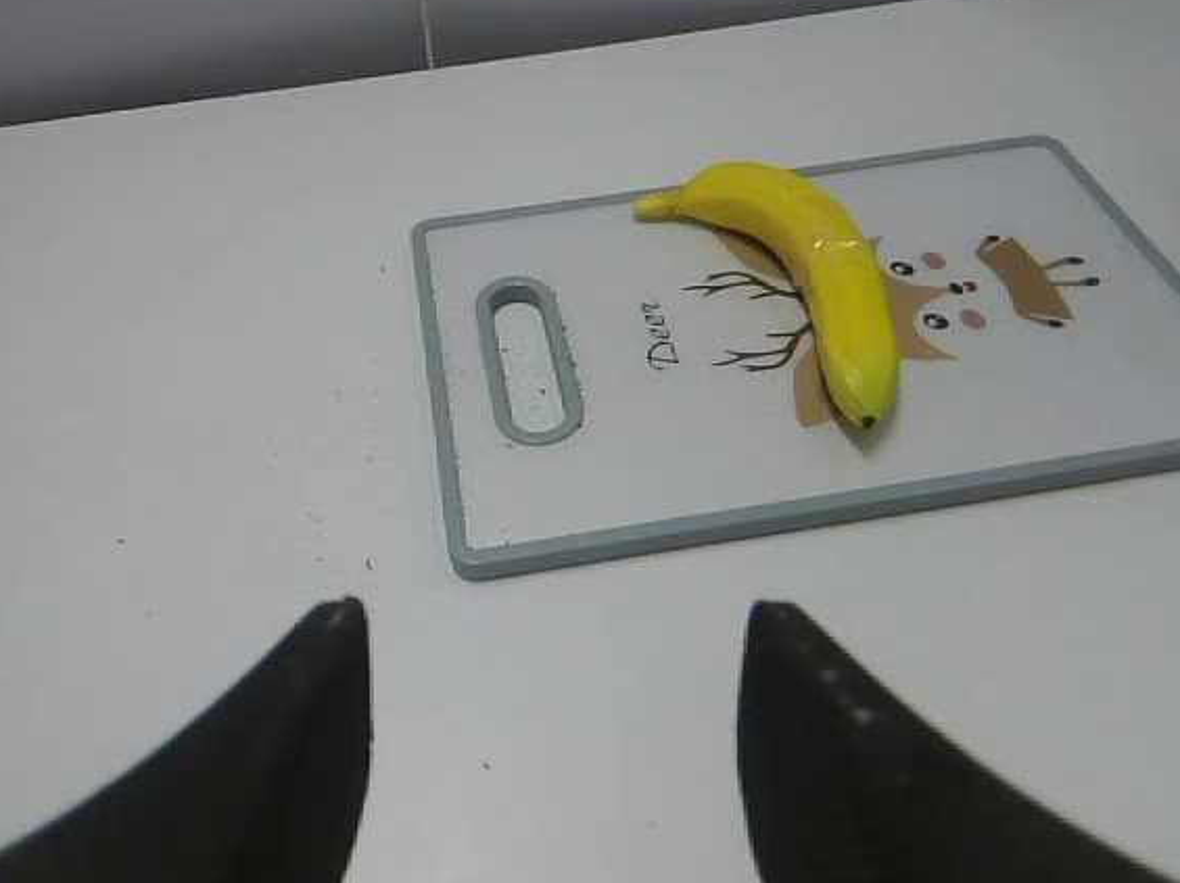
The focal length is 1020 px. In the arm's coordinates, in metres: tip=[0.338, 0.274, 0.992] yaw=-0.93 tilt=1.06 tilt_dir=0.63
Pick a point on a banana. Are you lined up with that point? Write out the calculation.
Banana: at (805, 270)
Going straight down, the gripper lands: below the picture
Error right in the picture: about 0.130 m
Error up in the picture: about 0.318 m
Picture right, in the arm's axes = (cos(yaw), sin(yaw)) = (cos(-0.93), sin(-0.93)) = (0.598, -0.802)
Picture up, in the arm's axes = (-sin(yaw), cos(yaw)) = (0.802, 0.598)
Move = error right * picture right + error up * picture up = 0.130 * (0.598, -0.802) + 0.318 * (0.802, 0.598) = (0.333, 0.086) m
Target = tip + move = (0.338, 0.274) + (0.333, 0.086) = (0.671, 0.360) m
Distance to move = sqrt(0.333^2 + 0.086^2) = 0.344 m
Lined up (within 0.02 m)? 0.344 >= 0.02, so no
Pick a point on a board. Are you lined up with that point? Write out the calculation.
Board: at (468, 483)
Going straight down, the gripper lands: below the picture
Error right in the picture: about -0.027 m
Error up in the picture: about 0.212 m
Picture right, in the arm's axes = (cos(yaw), sin(yaw)) = (cos(-0.93), sin(-0.93)) = (0.598, -0.802)
Picture up, in the arm's axes = (-sin(yaw), cos(yaw)) = (0.802, 0.598)
Move = error right * picture right + error up * picture up = -0.027 * (0.598, -0.802) + 0.212 * (0.802, 0.598) = (0.154, 0.148) m
Target = tip + move = (0.338, 0.274) + (0.154, 0.148) = (0.492, 0.422) m
Distance to move = sqrt(0.154^2 + 0.148^2) = 0.214 m
Lined up (within 0.02 m)? 0.214 >= 0.02, so no
